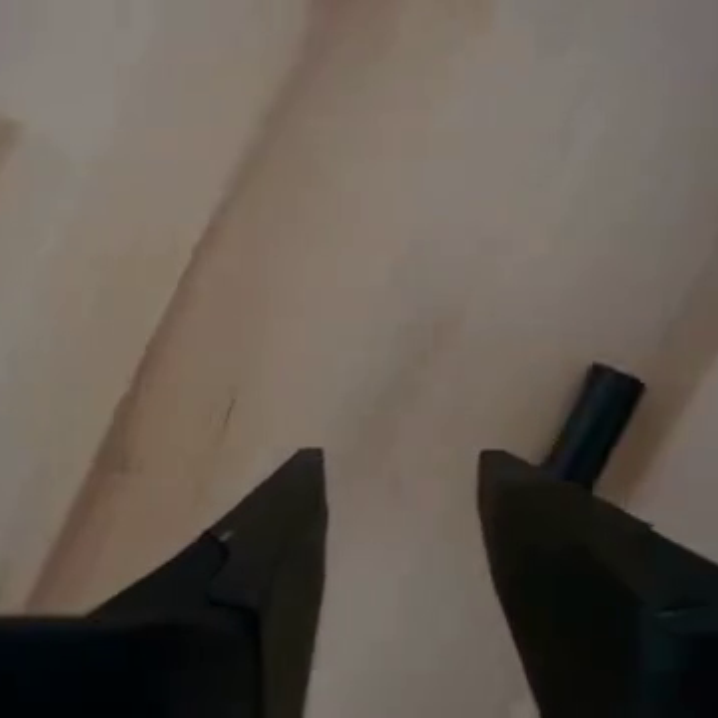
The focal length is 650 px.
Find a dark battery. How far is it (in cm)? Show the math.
Pixel: (591, 421)
Endpoints: (568, 414), (619, 439)
Apparent size = sqrt((619 - 568)^2 + (439 - 414)^2) = 57 px
Real size ≈ 1.4 cm
Distance = focal length * real size / apparent size = 650 * 1.4 / 57 = 16.0 cm
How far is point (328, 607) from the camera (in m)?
0.18
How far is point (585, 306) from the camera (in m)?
0.17
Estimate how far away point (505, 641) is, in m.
0.18
